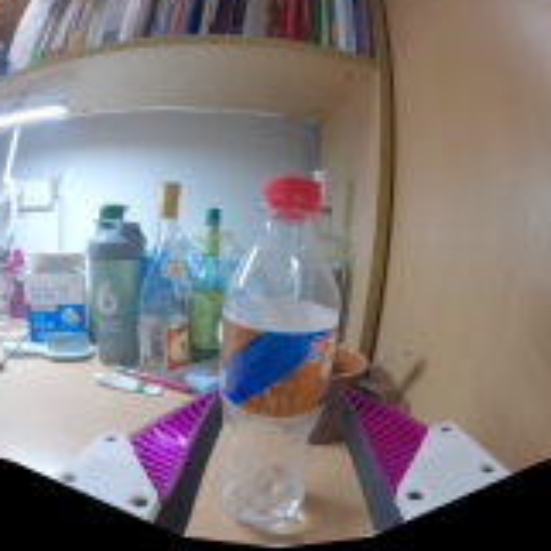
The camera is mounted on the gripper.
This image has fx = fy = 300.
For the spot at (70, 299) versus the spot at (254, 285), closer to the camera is the spot at (254, 285).
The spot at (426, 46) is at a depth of 23.2 cm.
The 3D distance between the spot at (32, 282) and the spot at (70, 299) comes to 8.4 cm.
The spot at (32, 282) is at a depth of 39.7 cm.
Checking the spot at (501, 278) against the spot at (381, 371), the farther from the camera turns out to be the spot at (381, 371).
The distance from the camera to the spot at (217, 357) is 46.8 cm.
